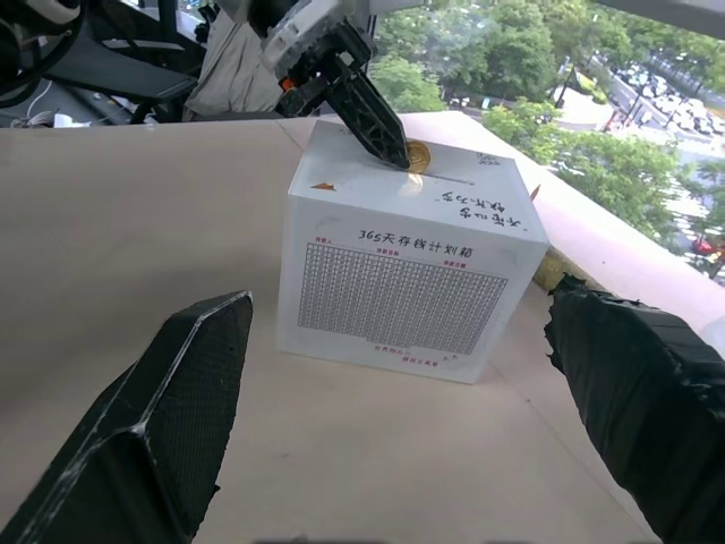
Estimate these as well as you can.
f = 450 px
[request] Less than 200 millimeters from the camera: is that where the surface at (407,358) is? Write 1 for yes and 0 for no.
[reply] 0
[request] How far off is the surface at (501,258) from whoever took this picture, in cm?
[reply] around 29.3 centimeters
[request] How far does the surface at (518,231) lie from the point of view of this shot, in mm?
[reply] around 287 millimeters
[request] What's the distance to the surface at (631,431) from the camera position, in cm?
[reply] around 7.3 centimeters
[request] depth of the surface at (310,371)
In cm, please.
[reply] around 34.3 centimeters
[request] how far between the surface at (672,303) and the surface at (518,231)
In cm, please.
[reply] around 30.6 centimeters
